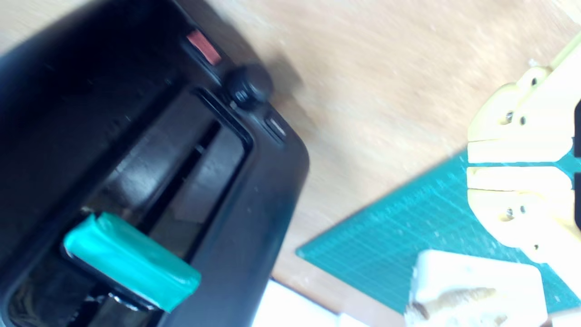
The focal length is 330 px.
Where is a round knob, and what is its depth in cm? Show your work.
Location: (248, 83)
Edge pixels: (230, 96), (270, 76)
Span in pixels = √((270 − 230)² + (96 − 76)²) = 45 px
Actual span ≈ 3.7 cm
Depth = focal length × actual span / span in pixels = 330 × 3.7 / 45 = 27.1 cm
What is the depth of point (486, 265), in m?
0.405
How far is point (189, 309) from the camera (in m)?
0.193
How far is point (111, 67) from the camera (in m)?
0.205
